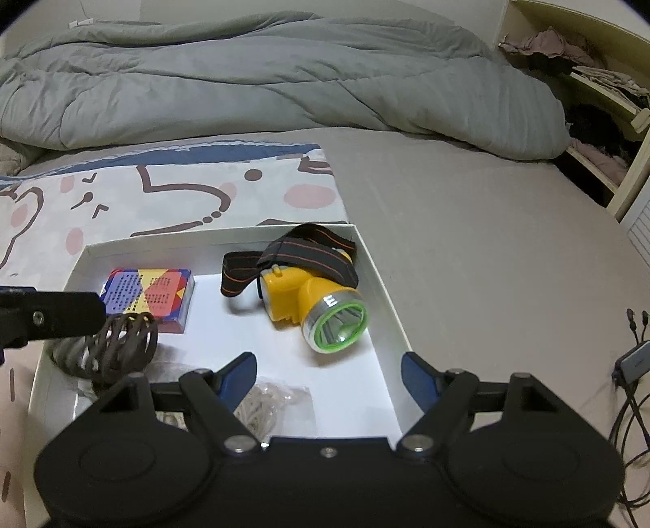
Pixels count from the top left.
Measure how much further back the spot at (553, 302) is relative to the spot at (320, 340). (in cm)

Just about 14.0 centimeters.

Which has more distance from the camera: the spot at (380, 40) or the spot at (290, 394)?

The spot at (380, 40) sits farther back.

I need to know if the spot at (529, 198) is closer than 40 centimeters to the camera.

No.

